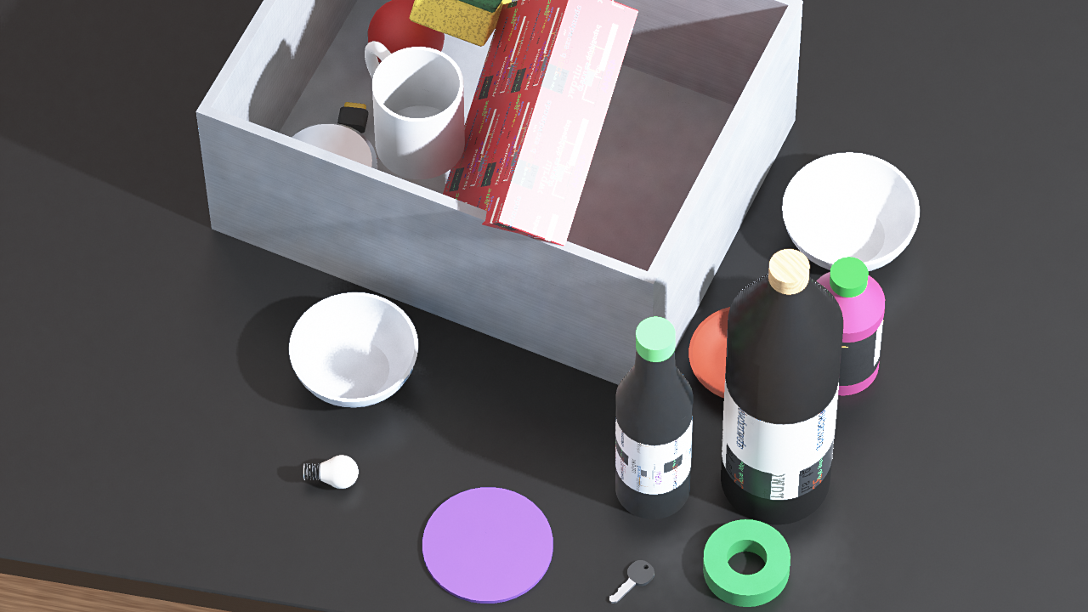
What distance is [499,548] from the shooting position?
11.583 feet

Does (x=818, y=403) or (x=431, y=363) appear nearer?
(x=818, y=403)

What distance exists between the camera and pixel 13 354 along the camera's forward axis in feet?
11.936

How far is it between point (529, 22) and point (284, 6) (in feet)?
0.713

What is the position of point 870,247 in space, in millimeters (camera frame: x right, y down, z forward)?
(270, -48, 3680)

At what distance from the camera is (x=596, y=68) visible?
11.475 feet

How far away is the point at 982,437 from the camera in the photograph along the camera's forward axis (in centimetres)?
358.6

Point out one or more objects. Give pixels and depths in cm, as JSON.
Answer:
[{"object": "mug", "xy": [416, 110], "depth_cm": 363.1}, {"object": "box", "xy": [540, 112], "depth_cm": 348.1}]

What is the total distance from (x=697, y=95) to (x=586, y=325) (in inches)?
11.72

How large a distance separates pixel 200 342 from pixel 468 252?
25.0 cm

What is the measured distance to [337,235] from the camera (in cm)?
362.0

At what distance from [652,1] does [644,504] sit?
0.440m

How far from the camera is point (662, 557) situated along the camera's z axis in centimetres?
352.9

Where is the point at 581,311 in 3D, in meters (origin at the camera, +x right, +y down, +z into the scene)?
(0.030, 0.004, 3.547)

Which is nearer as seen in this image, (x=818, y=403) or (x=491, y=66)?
(x=818, y=403)

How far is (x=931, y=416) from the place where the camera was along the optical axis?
11.799 feet

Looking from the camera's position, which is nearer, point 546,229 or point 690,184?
point 546,229

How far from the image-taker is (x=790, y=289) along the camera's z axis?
3.305 metres
